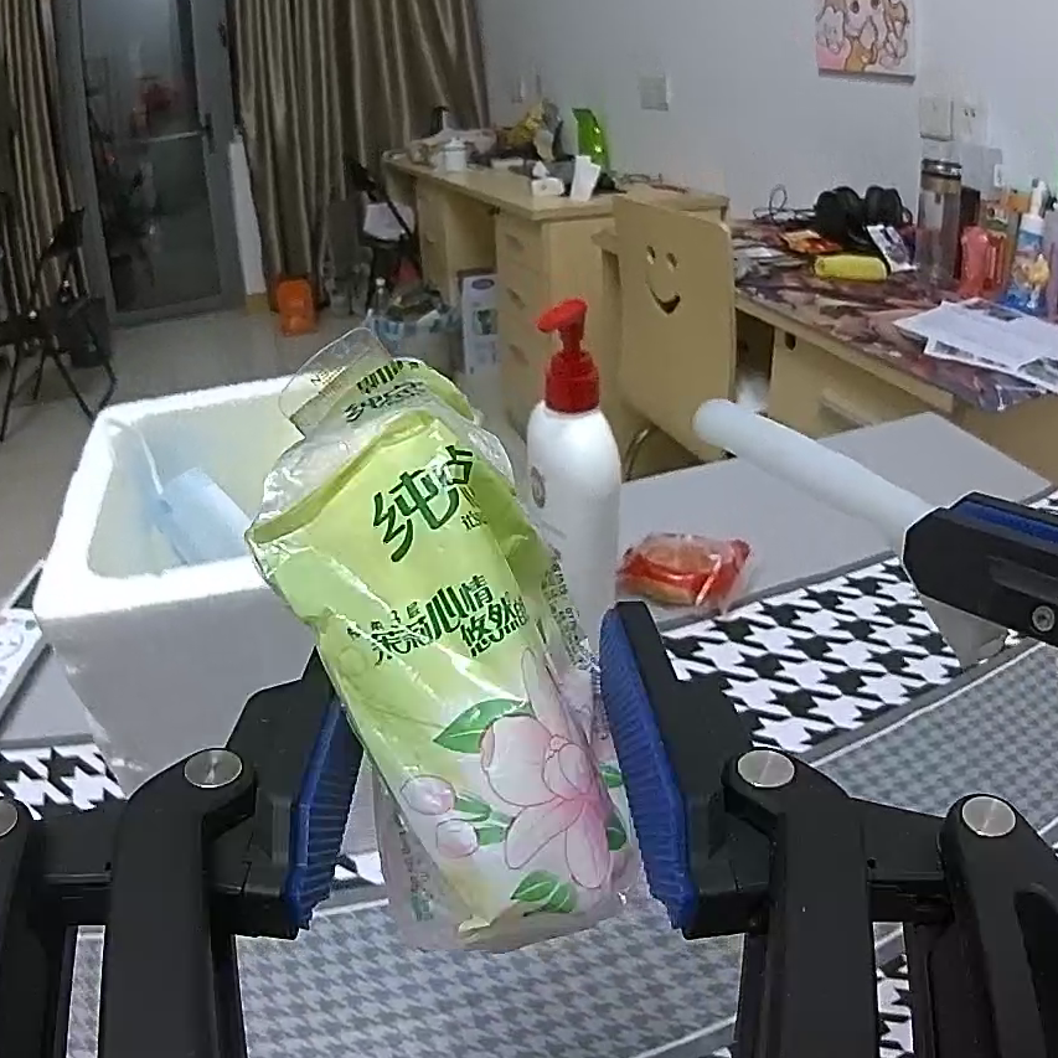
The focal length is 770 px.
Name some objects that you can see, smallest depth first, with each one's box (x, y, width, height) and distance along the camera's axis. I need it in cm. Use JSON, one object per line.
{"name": "white foam box", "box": [32, 380, 281, 413], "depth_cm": 23.4}
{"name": "white pump bottle", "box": [527, 298, 94, 349], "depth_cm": 37.2}
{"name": "red snack package", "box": [618, 533, 134, 80], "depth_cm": 46.2}
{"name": "wooden chair", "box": [614, 197, 122, 262], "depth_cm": 123.8}
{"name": "black headphones", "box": [811, 186, 99, 67], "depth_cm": 130.4}
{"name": "white foam box", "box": [459, 272, 41, 101], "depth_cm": 270.7}

